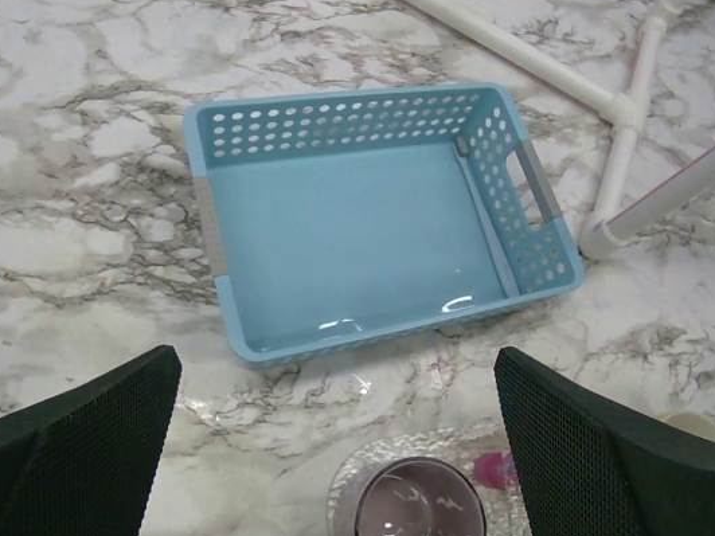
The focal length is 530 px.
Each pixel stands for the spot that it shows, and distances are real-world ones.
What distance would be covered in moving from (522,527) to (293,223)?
0.33m

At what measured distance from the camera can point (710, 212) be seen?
2.056 ft

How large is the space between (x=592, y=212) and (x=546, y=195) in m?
0.12

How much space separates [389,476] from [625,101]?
1.654 feet

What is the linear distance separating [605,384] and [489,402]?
0.13 m

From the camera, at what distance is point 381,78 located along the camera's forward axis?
579 millimetres

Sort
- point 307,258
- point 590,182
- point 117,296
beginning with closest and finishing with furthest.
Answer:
point 117,296 → point 307,258 → point 590,182

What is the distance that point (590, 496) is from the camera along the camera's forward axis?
8.8cm

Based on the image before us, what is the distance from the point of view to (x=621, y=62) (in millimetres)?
690

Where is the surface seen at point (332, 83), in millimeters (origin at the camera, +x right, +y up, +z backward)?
(-26, 193, -561)

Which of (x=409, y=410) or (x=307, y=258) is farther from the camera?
(x=307, y=258)

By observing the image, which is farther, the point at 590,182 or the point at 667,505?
the point at 590,182

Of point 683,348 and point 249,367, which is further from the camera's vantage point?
point 683,348

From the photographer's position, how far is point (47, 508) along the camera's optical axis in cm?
8.6

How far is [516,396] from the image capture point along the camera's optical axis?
0.427ft

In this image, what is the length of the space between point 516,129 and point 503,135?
0.057 feet

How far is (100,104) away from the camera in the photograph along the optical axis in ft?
1.60

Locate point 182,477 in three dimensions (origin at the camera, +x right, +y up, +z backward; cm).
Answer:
(-13.1, -15.7, -38.5)

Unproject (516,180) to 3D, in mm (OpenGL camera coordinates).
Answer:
(172, 94, -573)

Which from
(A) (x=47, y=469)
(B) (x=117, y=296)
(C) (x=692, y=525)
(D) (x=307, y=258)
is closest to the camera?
(C) (x=692, y=525)

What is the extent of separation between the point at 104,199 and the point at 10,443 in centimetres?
41.7

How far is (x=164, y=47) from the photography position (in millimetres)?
528

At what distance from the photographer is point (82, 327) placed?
16.12 inches
